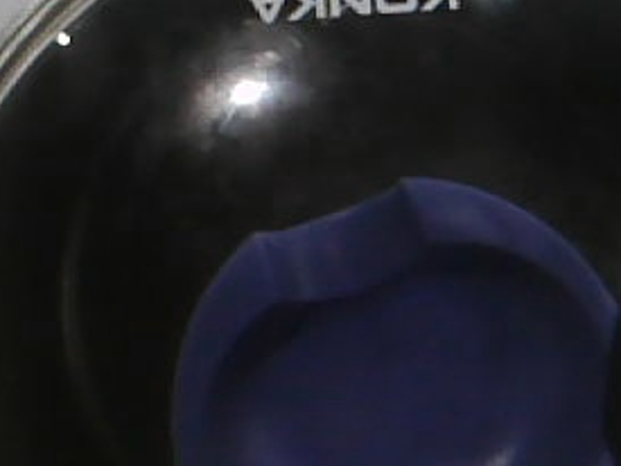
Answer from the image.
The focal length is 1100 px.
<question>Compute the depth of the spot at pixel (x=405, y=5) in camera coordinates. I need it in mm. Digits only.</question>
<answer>190</answer>
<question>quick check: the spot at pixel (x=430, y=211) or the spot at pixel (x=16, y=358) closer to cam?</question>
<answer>spot at pixel (x=430, y=211)</answer>
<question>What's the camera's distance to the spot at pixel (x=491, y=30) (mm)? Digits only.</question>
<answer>191</answer>
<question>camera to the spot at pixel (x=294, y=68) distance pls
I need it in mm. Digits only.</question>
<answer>190</answer>
